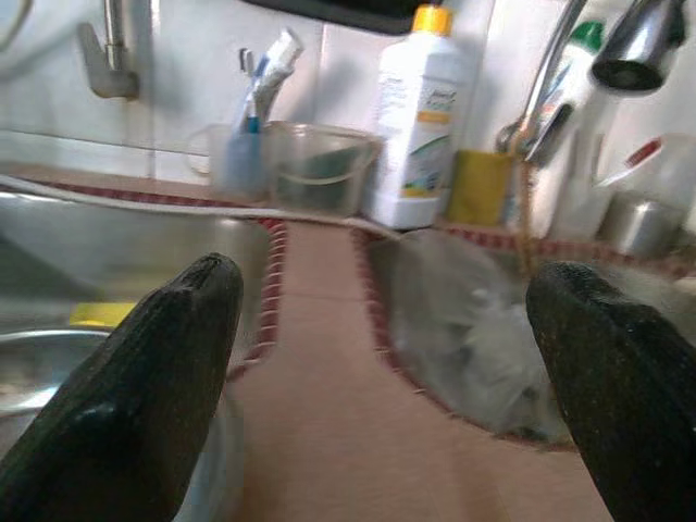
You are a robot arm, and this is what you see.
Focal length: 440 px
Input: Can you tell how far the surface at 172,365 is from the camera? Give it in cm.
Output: 6.5 cm
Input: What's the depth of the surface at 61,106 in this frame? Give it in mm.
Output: 512 mm
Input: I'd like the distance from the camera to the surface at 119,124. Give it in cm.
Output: 52.4 cm
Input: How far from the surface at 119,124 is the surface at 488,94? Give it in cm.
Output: 45.3 cm
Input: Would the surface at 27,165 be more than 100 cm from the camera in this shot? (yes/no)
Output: No
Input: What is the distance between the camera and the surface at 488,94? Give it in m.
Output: 0.542 m
